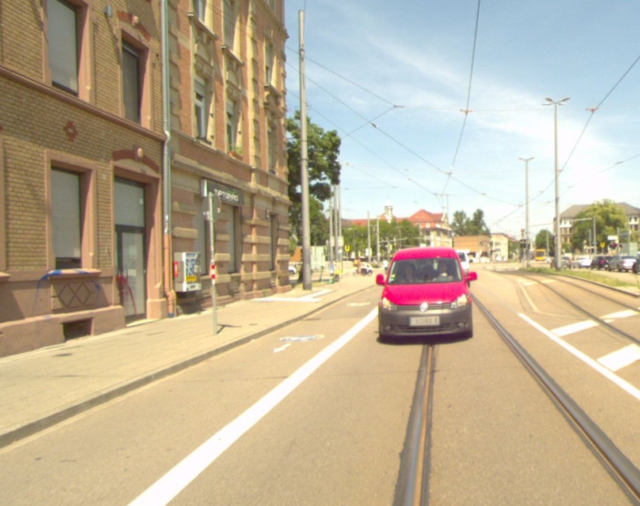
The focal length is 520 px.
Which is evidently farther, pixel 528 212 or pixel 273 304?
pixel 528 212

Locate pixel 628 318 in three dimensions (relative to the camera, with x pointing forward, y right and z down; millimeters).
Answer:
(11035, 7324, 1571)

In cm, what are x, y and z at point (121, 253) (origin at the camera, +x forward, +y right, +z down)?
(1347, -418, 2)

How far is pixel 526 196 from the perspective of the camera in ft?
201

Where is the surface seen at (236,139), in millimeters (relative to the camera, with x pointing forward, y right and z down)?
(19697, -2575, -3939)

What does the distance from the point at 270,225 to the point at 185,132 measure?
669 cm

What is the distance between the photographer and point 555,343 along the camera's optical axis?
8.69 metres

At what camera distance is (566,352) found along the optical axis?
7.86 m

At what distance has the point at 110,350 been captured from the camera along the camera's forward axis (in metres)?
10.8

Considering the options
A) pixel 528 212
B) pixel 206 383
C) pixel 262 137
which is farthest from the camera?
pixel 528 212

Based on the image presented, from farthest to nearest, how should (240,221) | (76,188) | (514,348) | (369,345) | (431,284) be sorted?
(240,221) > (76,188) > (431,284) > (369,345) > (514,348)

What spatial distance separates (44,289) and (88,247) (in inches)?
56.4

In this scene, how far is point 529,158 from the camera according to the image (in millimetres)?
61438

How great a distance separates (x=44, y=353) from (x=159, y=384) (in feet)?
11.2

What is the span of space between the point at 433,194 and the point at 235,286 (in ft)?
55.9

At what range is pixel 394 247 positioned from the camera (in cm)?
5408

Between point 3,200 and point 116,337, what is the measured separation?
3.64 meters

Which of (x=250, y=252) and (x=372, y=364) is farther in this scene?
(x=250, y=252)

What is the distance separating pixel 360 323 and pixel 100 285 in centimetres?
585

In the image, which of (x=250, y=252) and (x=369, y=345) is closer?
(x=369, y=345)

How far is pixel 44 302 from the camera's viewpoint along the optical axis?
10.7 meters

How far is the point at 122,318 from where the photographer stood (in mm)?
12919

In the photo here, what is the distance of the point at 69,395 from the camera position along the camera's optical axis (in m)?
7.56
